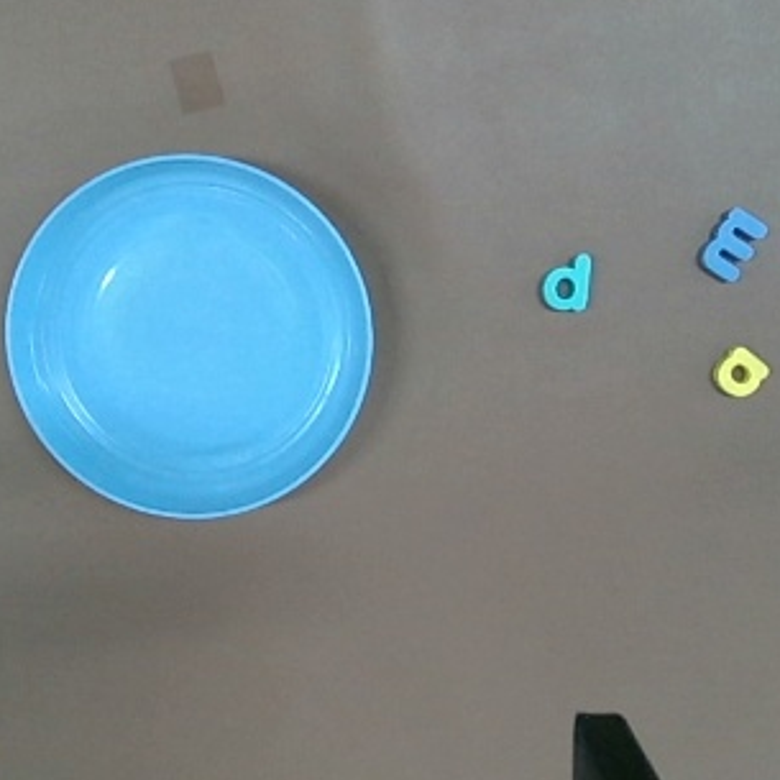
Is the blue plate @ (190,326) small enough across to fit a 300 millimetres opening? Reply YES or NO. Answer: YES.
